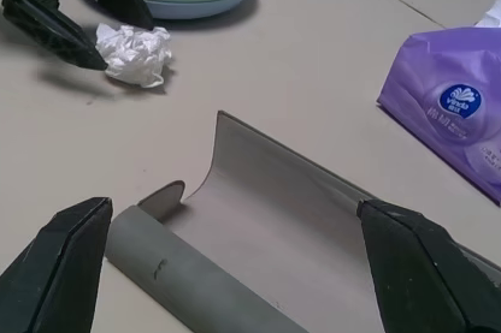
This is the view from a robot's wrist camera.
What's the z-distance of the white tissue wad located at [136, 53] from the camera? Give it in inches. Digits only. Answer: 12.9
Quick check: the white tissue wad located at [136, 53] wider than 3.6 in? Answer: No
